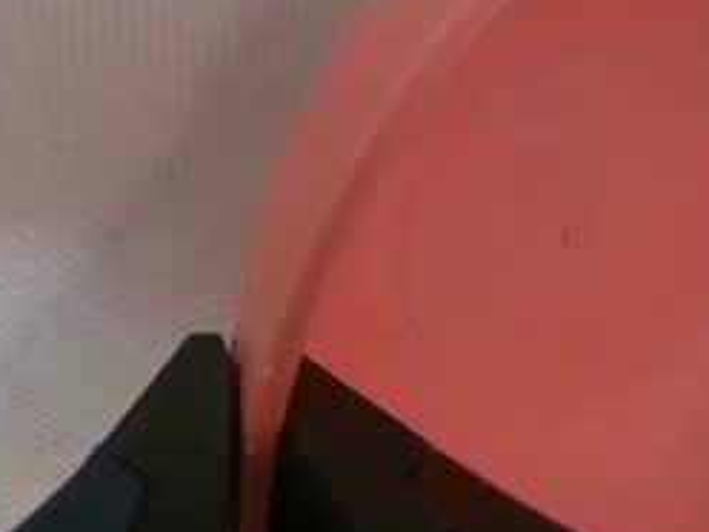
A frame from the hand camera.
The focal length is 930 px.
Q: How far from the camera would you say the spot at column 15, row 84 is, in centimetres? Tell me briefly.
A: The z-distance from the camera to the spot at column 15, row 84 is 14.9 centimetres.
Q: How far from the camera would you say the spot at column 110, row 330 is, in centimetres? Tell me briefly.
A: The z-distance from the camera to the spot at column 110, row 330 is 16.9 centimetres.
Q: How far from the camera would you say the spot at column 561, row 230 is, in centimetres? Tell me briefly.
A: The z-distance from the camera to the spot at column 561, row 230 is 13.9 centimetres.
